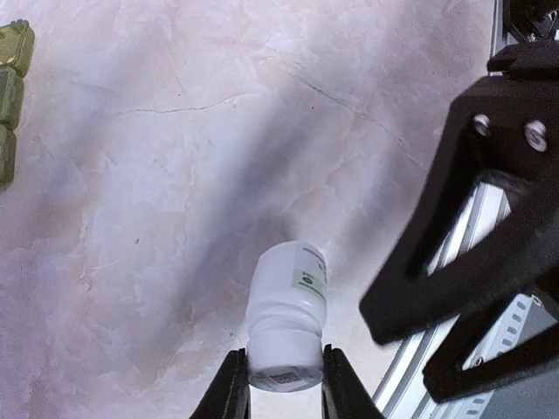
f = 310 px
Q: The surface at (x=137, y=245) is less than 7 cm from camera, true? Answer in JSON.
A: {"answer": false}
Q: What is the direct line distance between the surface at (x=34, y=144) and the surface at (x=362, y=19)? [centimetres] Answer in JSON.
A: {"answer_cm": 20.8}
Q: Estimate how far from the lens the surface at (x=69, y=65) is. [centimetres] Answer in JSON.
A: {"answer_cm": 12.8}
